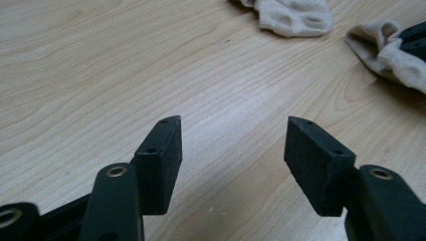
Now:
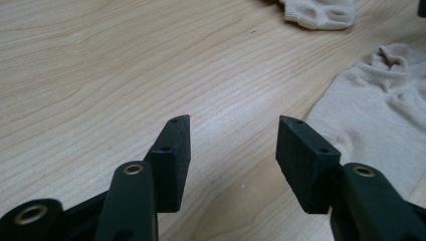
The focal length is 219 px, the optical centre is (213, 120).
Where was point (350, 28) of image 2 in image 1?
[326, 35]
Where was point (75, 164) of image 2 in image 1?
[27, 193]
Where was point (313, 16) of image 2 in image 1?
[289, 23]
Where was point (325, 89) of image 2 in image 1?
[301, 99]
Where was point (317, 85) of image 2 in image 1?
[294, 95]
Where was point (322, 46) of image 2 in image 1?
[298, 54]
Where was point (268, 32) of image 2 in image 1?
[243, 41]
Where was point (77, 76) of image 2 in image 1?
[37, 95]
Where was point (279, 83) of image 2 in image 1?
[254, 94]
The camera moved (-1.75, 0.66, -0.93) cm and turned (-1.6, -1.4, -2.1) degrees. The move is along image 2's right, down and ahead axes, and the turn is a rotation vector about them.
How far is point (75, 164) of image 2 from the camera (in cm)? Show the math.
In image 1: (27, 193)
Lens distortion: small
Without the rotation = (27, 193) rotated by (1.6, 1.4, 2.1) degrees = (35, 178)
Disparity in x = 35 − 75 = -40 px
Pixels from centre = 35 − 213 = -178 px
Depth = (focal length × move right − pixels from centre × move ahead) ÷ disparity = (219 × (-1.75) − (-178) × (-0.93)) ÷ (-40) = (-383.25 − 165.54) ÷ (-40) = -548.79 ÷ (-40) = 13.7 cm
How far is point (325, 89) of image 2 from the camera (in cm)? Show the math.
In image 1: (301, 99)
Lens distortion: small
Without the rotation = (301, 99) rotated by (1.6, 1.4, 2.1) degrees = (308, 96)
Disparity in x = 308 − 325 = -17 px
Pixels from centre = 308 − 213 = 95 px
Depth = (focal length × move right − pixels from centre × move ahead) ÷ disparity = (219 × (-1.75) − 95 × (-0.93)) ÷ (-17) = (-383.25 − (-88.35)) ÷ (-17) = -294.9 ÷ (-17) = 17.3 cm
